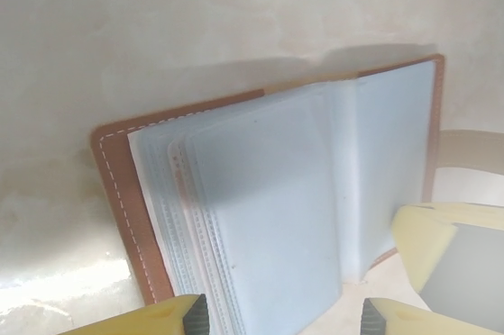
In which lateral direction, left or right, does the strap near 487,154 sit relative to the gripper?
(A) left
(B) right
(B)
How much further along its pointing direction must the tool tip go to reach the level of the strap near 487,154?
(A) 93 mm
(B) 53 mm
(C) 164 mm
(A)
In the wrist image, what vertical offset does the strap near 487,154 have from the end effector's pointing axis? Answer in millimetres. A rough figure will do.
9 mm up
